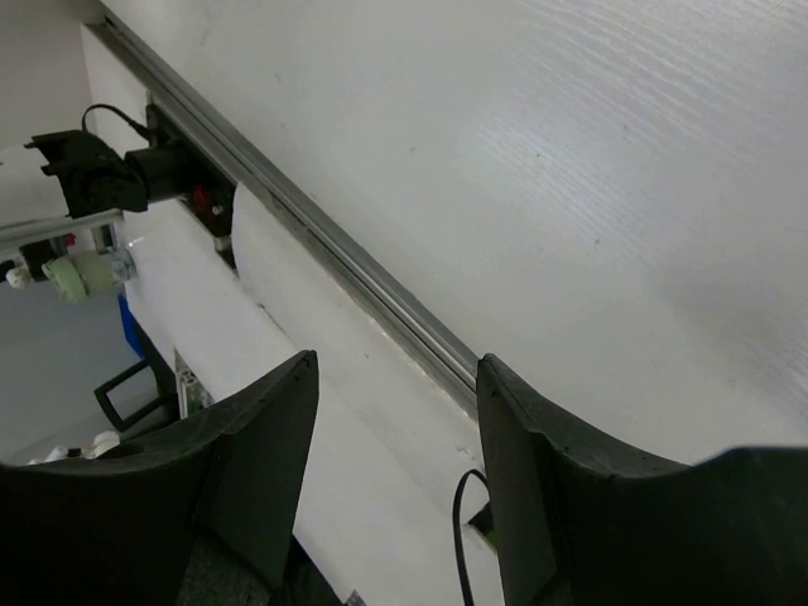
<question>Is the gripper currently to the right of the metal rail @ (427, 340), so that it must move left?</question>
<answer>no</answer>
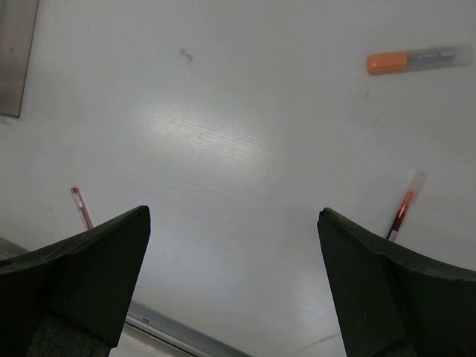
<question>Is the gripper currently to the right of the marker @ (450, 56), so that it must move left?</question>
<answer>no</answer>
